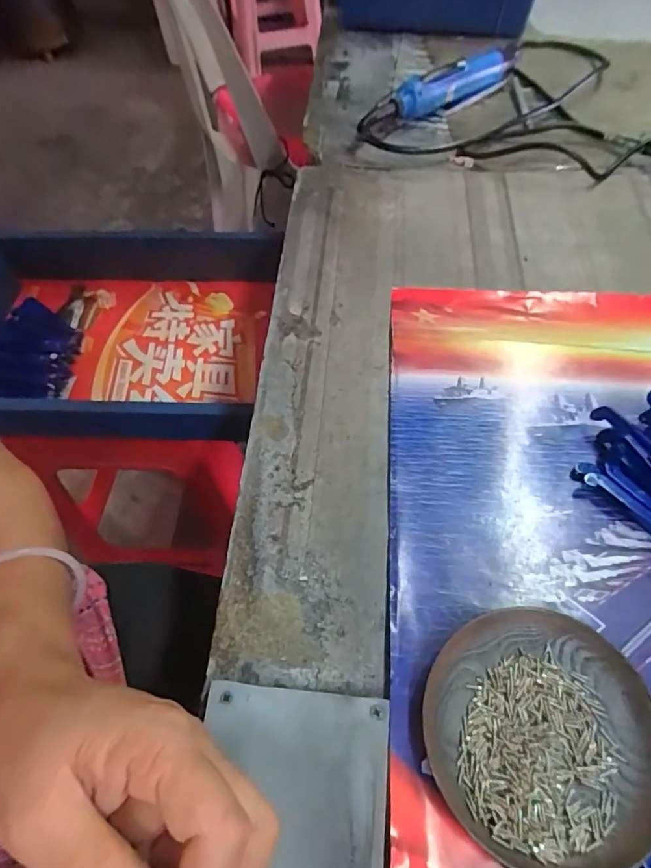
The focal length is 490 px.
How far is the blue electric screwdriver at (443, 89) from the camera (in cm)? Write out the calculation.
Edges: (394, 106), (509, 66)
Real span parallel to the image plane ≈ 14.5 cm
Apparent span = sqrt((509 - 394)^2 + (106 - 66)^2) = 122 px
Distance = focal length * real span / apparent span = 490 * 14.5 / 122 = 58.2 cm
